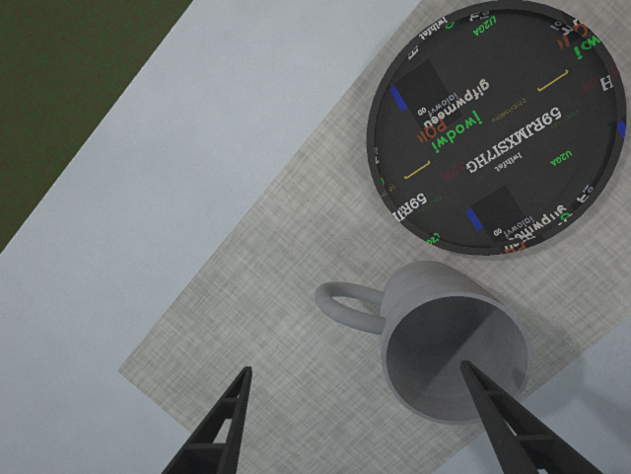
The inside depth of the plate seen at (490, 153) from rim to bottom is 1 cm.
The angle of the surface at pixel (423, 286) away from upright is 1°.
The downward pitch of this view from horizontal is 77°.
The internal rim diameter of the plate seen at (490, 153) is 14 cm.
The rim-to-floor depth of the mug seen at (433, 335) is 7 cm.
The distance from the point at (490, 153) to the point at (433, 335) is 13 cm.
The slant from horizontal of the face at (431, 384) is 87°.
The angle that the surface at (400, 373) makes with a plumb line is 2°.
